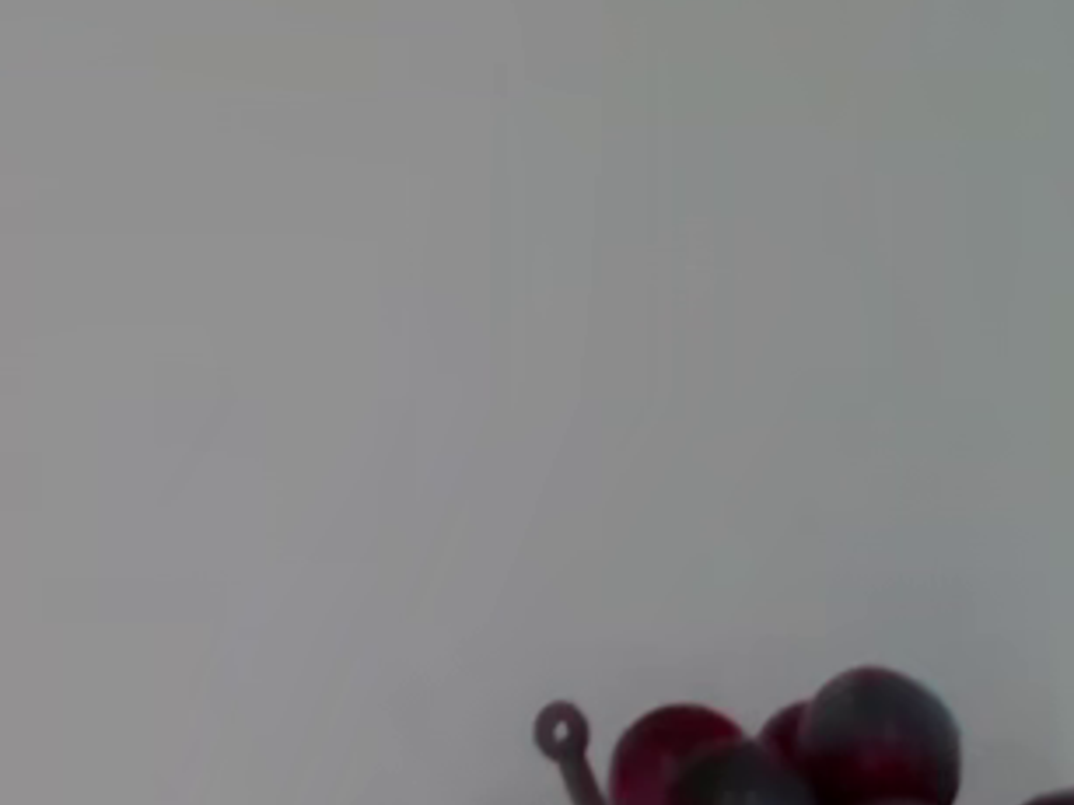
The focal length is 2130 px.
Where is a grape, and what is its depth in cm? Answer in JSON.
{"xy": [876, 740], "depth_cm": 22.2}
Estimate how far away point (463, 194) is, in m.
0.357
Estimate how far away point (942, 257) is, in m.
0.357
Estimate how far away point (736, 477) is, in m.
0.314
